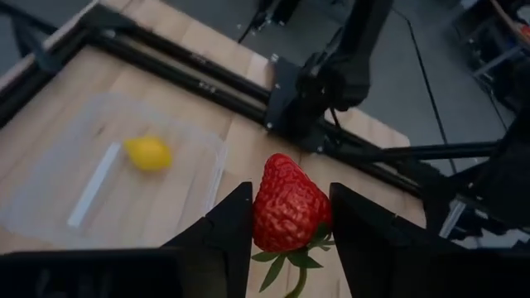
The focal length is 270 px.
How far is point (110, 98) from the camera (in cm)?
37.3
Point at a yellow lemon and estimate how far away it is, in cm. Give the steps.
Location: (147, 150)
Edges: (145, 136), (151, 170)
Apparent span = √((151 − 145)² + (170 − 136)²) = 35 px
Physical span ≈ 4.3 cm
Distance from the camera = focal length × physical span ÷ apparent span = 270 × 4.3 ÷ 35 = 33.2 cm
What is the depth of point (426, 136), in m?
2.55
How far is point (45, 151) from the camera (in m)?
0.30
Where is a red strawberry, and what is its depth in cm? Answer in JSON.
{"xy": [291, 203], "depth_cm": 9.4}
